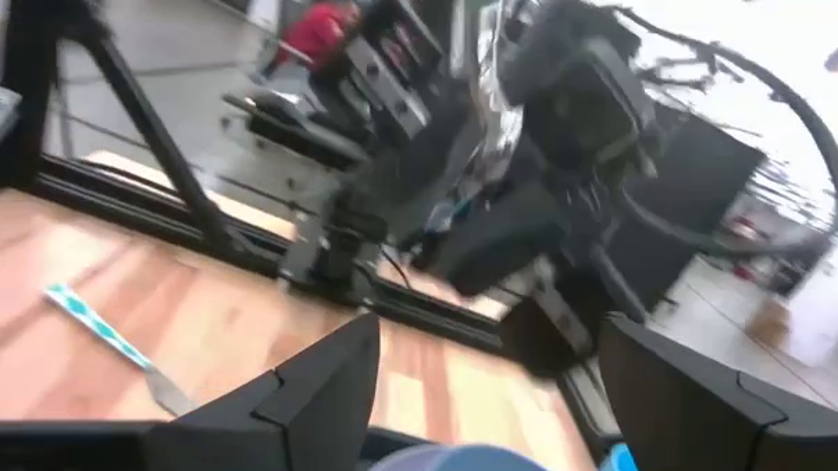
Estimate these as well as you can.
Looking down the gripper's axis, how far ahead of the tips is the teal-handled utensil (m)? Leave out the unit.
0.205

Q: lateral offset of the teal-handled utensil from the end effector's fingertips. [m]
left by 0.238

